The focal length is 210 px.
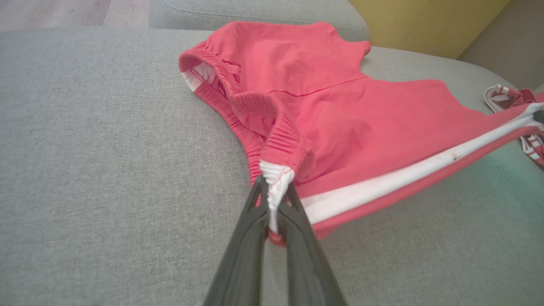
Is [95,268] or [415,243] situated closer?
[95,268]

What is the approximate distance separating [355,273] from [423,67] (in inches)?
15.33

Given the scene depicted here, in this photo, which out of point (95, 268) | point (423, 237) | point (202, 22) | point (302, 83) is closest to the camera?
point (95, 268)

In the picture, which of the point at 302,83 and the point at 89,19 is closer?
the point at 302,83

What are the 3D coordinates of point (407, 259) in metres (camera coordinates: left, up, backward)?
(-0.107, -0.076, -0.161)

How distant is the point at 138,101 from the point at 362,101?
0.234 metres

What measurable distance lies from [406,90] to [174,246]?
31.0 cm

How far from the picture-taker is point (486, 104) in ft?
1.077

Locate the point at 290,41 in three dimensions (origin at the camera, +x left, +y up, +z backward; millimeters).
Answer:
(-27, 176, -298)

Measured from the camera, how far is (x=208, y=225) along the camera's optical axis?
142mm

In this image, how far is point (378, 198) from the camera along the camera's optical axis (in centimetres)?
11.3

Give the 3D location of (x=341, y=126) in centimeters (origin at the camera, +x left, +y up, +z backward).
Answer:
(-6.2, 3.2, -18.6)

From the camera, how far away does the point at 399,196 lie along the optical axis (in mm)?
119

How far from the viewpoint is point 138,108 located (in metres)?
0.185

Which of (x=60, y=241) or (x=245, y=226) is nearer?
(x=245, y=226)

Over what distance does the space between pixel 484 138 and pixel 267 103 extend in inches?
6.32

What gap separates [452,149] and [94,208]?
0.800 ft

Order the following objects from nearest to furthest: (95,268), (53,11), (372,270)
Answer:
(95,268), (372,270), (53,11)

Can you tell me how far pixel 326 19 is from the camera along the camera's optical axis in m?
0.504

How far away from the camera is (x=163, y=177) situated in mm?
153

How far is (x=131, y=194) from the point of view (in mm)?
143

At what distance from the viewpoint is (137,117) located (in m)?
0.178

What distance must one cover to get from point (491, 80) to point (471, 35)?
0.876ft
